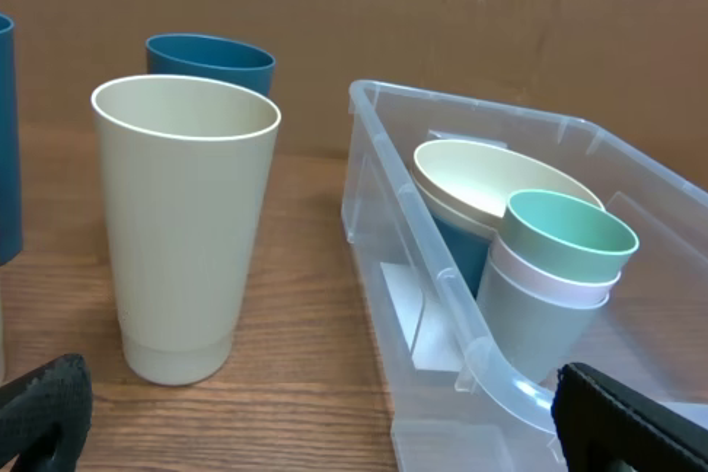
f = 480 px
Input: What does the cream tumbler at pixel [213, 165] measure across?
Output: about 7.4cm
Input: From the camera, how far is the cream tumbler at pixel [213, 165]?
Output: about 20.6cm
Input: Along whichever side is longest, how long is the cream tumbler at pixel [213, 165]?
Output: about 17.6cm
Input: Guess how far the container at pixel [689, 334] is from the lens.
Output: about 36.0cm
